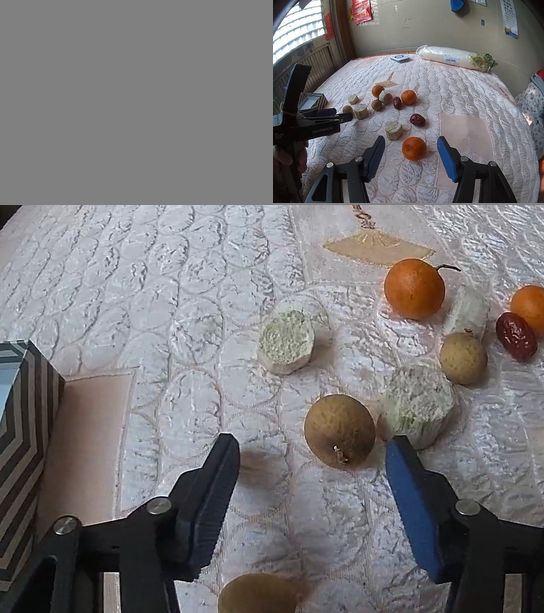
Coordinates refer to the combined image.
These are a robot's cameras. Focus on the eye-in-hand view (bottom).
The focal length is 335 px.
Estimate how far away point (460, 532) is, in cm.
6.8
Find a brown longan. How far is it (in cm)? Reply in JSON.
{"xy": [340, 430], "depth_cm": 11.5}
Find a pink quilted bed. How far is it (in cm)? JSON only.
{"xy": [153, 253], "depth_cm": 20.4}
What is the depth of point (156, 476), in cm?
12.3
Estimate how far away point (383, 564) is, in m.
0.107
